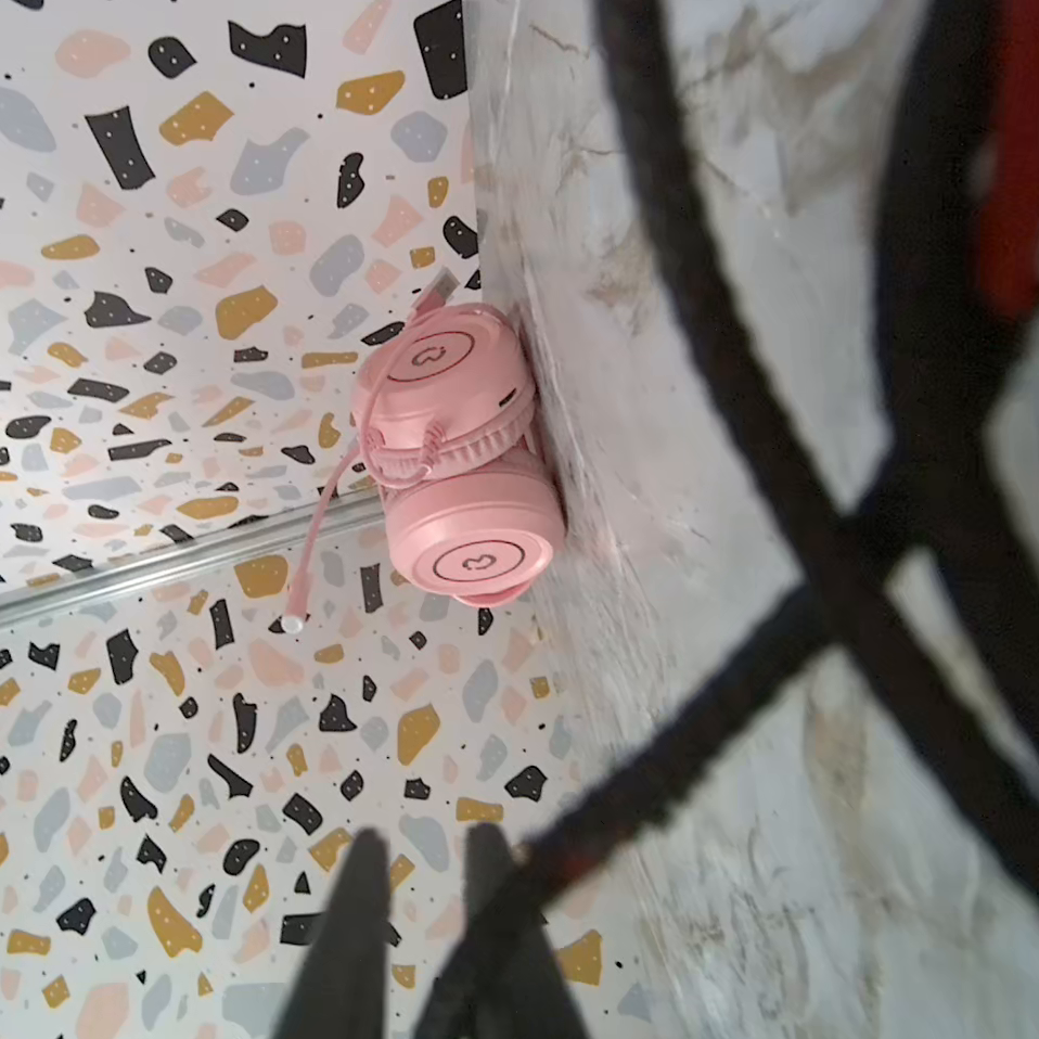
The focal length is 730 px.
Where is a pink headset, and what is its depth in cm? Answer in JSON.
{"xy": [446, 392], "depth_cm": 36.6}
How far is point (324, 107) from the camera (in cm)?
42.4
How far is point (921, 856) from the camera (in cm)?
12.1
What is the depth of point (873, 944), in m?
0.148
